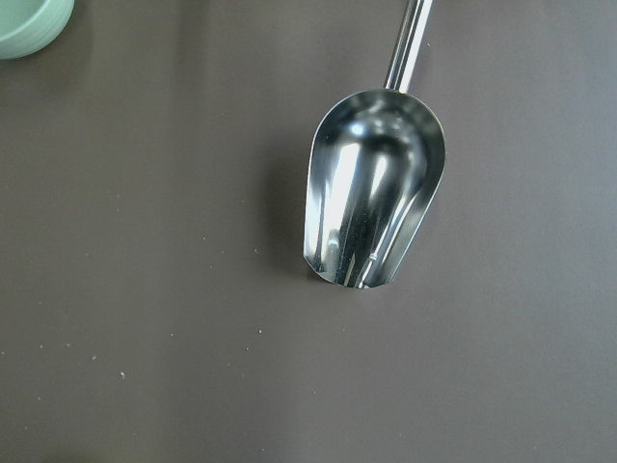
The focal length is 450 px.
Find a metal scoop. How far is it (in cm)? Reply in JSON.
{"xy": [373, 188], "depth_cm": 33.8}
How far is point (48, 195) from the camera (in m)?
0.377
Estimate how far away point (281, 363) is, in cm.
34.4
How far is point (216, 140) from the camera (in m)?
0.375
